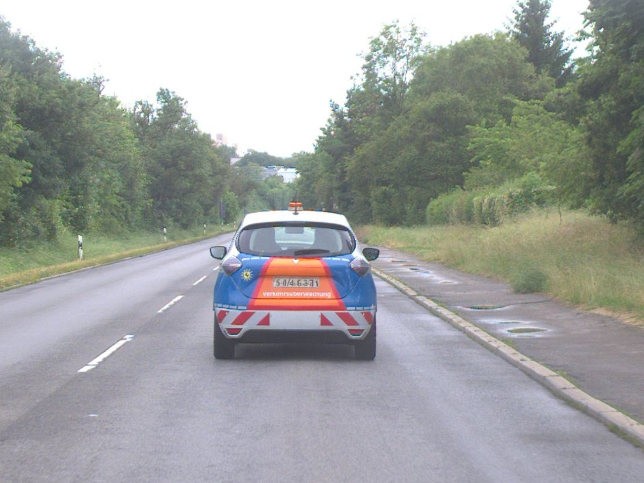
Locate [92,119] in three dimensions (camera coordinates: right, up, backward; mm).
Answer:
(-8622, 4558, -75306)

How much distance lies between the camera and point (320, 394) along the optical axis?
16837 mm

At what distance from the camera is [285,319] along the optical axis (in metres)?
19.6

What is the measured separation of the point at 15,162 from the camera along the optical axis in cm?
6259

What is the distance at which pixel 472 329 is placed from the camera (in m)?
26.3

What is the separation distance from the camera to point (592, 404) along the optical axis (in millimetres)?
16086

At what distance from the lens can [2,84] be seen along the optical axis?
62.6m

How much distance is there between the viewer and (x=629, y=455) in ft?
42.7

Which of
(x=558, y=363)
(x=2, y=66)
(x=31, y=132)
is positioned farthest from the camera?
(x=2, y=66)

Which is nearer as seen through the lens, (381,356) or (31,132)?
(381,356)

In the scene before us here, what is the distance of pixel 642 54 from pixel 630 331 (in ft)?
68.1

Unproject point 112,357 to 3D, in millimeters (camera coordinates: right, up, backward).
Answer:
(-2159, -1186, -20620)

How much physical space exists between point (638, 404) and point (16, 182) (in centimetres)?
4887

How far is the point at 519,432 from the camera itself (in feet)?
46.2

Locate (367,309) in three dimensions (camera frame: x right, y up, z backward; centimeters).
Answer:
(45, -66, -1980)

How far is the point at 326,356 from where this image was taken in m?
20.9

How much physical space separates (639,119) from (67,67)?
36039 millimetres

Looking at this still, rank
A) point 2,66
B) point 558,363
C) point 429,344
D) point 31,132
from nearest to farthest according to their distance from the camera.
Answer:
point 558,363, point 429,344, point 31,132, point 2,66

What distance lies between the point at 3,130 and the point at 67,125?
13257 millimetres

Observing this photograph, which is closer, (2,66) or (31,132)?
(31,132)

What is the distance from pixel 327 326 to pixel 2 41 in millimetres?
56562

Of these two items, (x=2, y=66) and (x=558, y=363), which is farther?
(x=2, y=66)

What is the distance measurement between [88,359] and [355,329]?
290 centimetres
